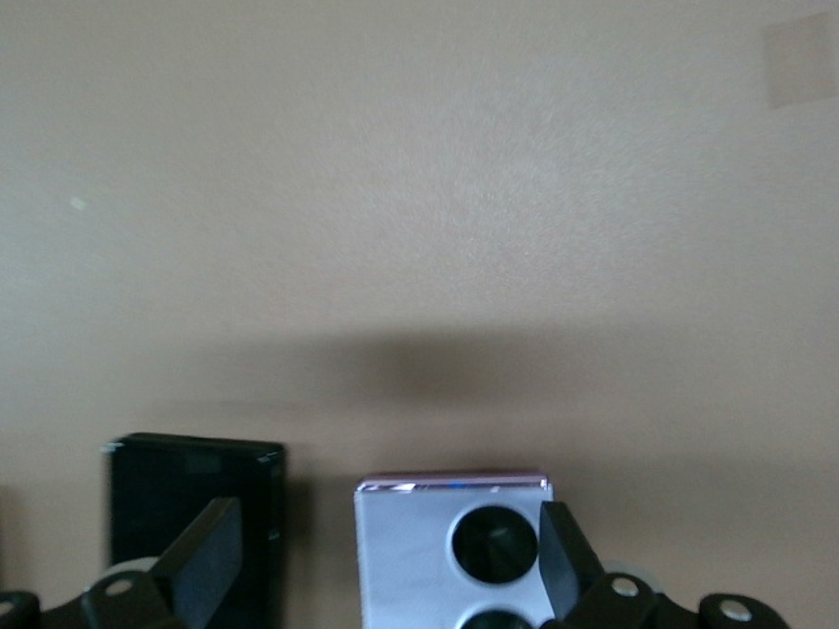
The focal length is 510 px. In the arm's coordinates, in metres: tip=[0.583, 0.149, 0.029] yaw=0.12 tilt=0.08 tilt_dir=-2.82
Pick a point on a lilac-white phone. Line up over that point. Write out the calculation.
Lilac-white phone: pixel (433, 543)
Spot straight below the gripper: (403, 474)
Error right in the image: about 0.011 m
Error up in the image: about -0.024 m
Image right, in the arm's axes = (cos(yaw), sin(yaw)) = (cos(0.12), sin(0.12)) = (0.993, 0.120)
Image up, in the arm's axes = (-sin(yaw), cos(yaw)) = (-0.120, 0.993)
Move = error right * image right + error up * image up = 0.011 * (0.993, 0.120) + (-0.024) * (-0.120, 0.993) = (0.014, -0.023) m
Target = tip + move = (0.583, 0.149) + (0.014, -0.023) = (0.597, 0.126) m
Distance to move = sqrt(0.014^2 + (-0.023)^2) = 0.027 m
Lined up already (within 0.02 m)? 0.027 >= 0.02, so no
